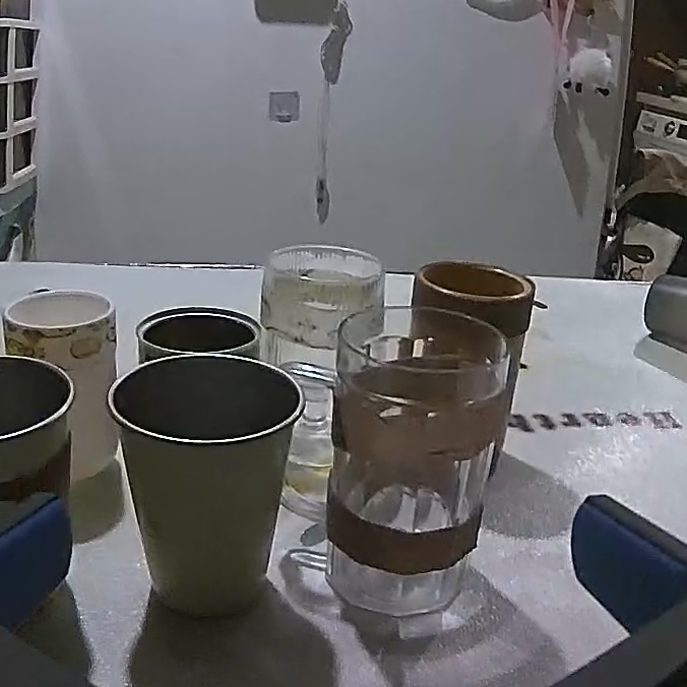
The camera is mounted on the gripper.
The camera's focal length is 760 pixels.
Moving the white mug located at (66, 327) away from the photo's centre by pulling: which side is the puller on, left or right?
left
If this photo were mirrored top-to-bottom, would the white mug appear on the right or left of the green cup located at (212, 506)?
left
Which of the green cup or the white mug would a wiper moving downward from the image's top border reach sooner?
the white mug
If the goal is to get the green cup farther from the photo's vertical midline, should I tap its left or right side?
right
